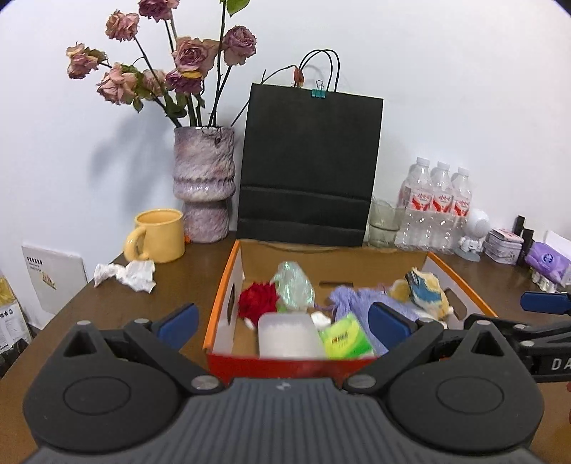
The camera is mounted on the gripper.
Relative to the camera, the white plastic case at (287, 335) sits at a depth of 264mm.
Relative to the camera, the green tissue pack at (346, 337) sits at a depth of 276mm.
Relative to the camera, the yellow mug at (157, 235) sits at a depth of 433mm.
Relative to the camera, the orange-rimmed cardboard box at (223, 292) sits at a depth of 271mm.
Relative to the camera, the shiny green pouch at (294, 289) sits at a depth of 332mm.
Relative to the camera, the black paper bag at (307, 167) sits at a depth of 487mm.
